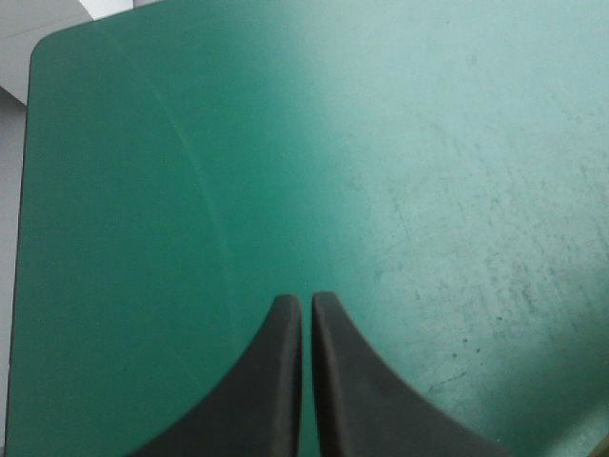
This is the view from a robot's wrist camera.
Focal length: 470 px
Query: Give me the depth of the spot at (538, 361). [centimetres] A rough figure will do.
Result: The distance between the lens and the spot at (538, 361) is 33 cm.
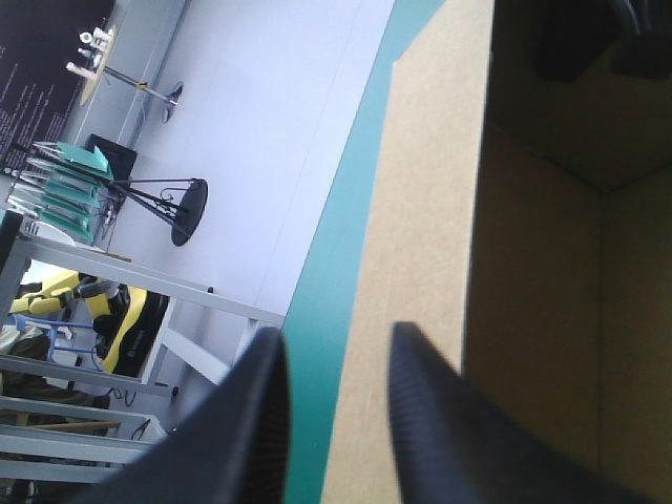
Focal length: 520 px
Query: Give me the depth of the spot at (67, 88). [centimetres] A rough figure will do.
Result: The distance between the lens and the spot at (67, 88) is 441 cm.
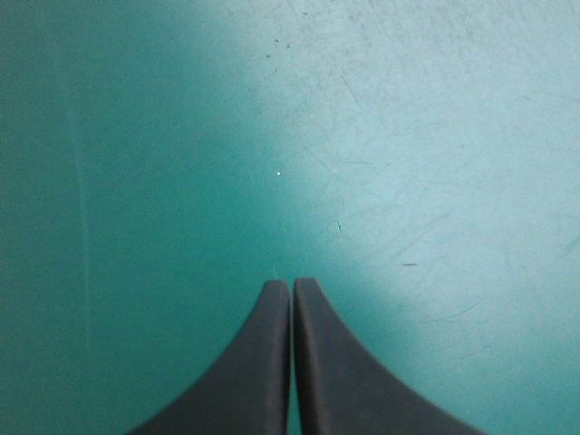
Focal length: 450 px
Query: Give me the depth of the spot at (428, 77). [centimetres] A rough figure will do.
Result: The distance between the lens and the spot at (428, 77) is 31 cm.
